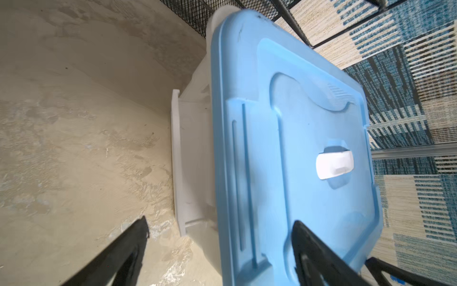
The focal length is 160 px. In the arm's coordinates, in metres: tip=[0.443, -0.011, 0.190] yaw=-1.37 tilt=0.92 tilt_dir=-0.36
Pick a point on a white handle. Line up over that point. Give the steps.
White handle: pixel (334, 164)
Going straight down, the gripper lands at: (217, 230)
Error right in the image ≈ 0.152 m
Error up in the image ≈ 0.046 m
Image right, in the arm's axes = (cos(yaw), sin(yaw)) = (cos(-1.37), sin(-1.37)) = (0.199, -0.980)
Image up, in the arm's axes = (-sin(yaw), cos(yaw)) = (0.980, 0.199)
Move = error right × image right + error up × image up = 0.152 × (0.199, -0.980) + 0.046 × (0.980, 0.199) = (0.075, -0.140) m
Target = tip + move = (0.443, -0.011) + (0.075, -0.140) = (0.518, -0.151) m
Length of the move = √(0.075² + (-0.140)²) = 0.159 m
Lined up to begin with (within 0.02 m)? 0.159 ≥ 0.02, so no
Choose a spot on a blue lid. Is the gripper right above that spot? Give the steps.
Blue lid: pixel (291, 111)
Going straight down, the gripper lands at: (217, 230)
Error right in the image ≈ 0.069 m
Error up in the image ≈ 0.083 m
Image right, in the arm's axes = (cos(yaw), sin(yaw)) = (cos(-1.37), sin(-1.37)) = (0.199, -0.980)
Image up, in the arm's axes = (-sin(yaw), cos(yaw)) = (0.980, 0.199)
Move = error right × image right + error up × image up = 0.069 × (0.199, -0.980) + 0.083 × (0.980, 0.199) = (0.095, -0.051) m
Target = tip + move = (0.443, -0.011) + (0.095, -0.051) = (0.538, -0.062) m
Length of the move = √(0.095² + (-0.051)²) = 0.108 m
Lined up (within 0.02 m)? 0.108 ≥ 0.02, so no
